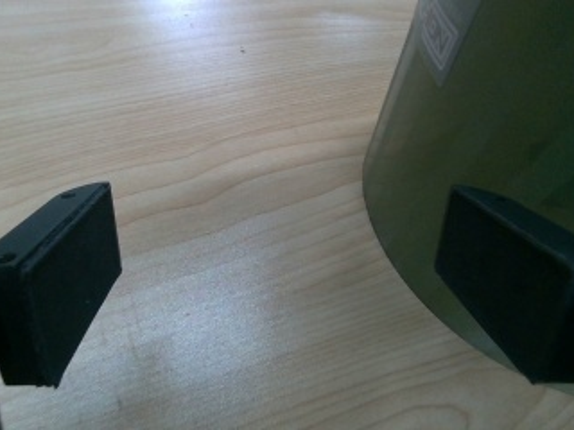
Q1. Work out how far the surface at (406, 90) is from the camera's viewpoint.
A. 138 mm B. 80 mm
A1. A.

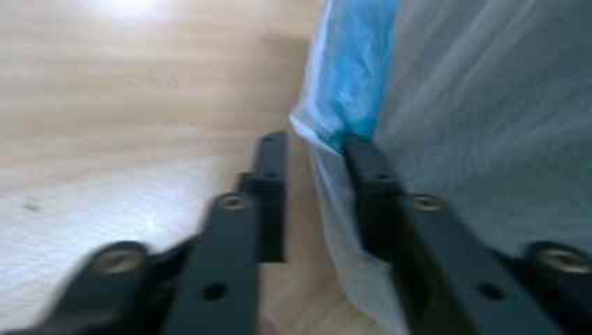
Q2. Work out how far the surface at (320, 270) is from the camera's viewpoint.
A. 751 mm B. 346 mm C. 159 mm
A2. C.

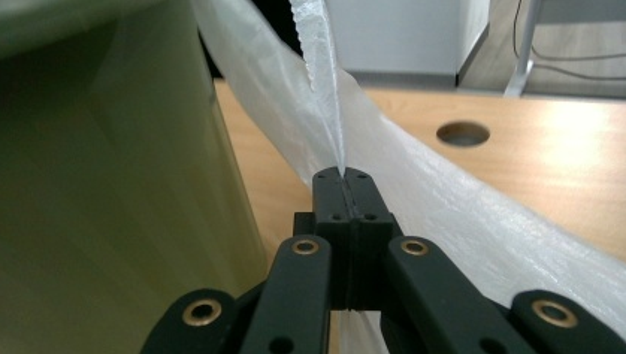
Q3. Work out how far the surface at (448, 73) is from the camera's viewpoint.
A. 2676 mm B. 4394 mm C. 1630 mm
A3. C.

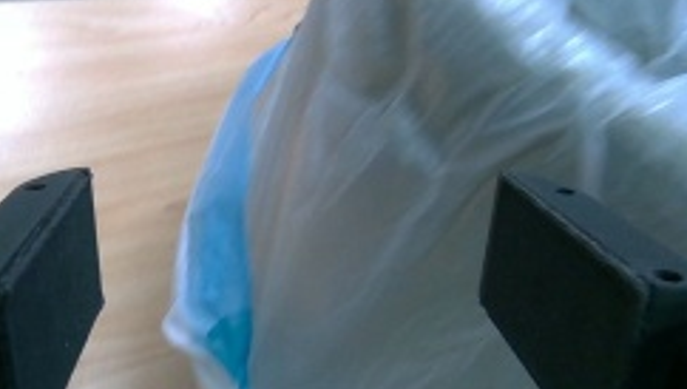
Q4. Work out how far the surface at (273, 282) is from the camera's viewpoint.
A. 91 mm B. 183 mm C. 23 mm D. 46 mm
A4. B.

